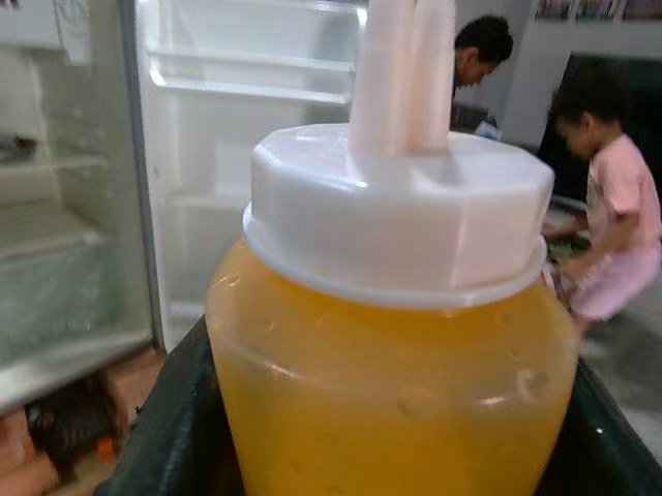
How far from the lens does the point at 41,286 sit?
0.889 m

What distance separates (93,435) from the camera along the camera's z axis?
1011mm

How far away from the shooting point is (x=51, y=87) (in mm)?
975

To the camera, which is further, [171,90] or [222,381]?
[171,90]

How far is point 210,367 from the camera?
0.203 feet

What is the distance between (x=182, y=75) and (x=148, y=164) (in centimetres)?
16.8

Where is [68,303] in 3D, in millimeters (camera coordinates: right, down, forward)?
(-588, 131, 942)

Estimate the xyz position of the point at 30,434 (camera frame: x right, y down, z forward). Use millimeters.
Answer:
(-647, 409, 910)

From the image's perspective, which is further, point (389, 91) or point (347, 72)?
point (347, 72)

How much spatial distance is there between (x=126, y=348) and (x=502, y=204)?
1087 mm

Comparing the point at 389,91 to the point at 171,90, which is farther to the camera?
the point at 171,90

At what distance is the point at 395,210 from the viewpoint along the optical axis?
58 millimetres

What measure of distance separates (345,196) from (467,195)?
17mm

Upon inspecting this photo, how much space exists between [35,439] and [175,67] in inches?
33.58

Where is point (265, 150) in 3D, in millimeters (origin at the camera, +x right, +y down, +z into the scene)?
(-11, -16, 70)

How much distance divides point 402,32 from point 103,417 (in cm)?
120.7

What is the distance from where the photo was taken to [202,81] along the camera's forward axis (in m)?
0.726

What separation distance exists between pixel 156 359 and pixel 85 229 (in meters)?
0.348

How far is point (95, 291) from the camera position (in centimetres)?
98.0

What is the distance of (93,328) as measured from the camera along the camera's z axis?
1002 millimetres

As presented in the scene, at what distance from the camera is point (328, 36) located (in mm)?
749
